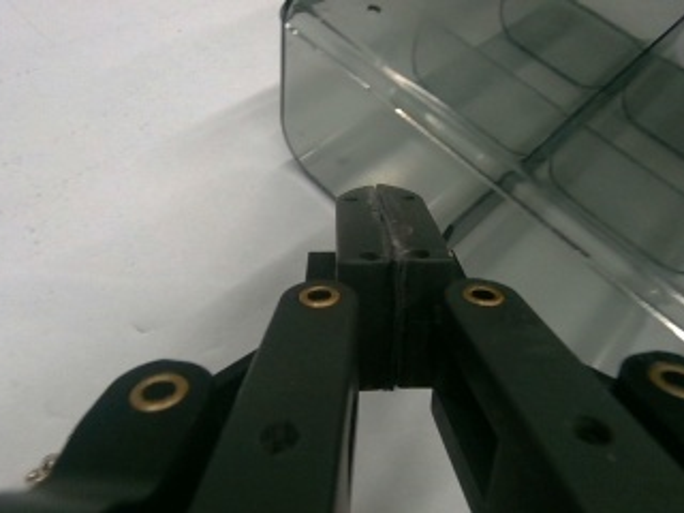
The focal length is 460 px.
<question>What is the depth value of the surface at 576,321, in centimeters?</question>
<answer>12.9 centimeters.</answer>
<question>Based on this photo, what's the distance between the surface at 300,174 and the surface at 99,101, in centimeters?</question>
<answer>6.7 centimeters.</answer>
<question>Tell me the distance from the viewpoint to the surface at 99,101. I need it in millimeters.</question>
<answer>145 millimeters.</answer>
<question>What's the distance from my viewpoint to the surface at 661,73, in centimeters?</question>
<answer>20.2 centimeters.</answer>
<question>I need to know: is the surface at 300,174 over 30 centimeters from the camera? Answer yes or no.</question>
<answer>No.</answer>
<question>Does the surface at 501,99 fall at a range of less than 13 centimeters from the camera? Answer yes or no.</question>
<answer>No.</answer>
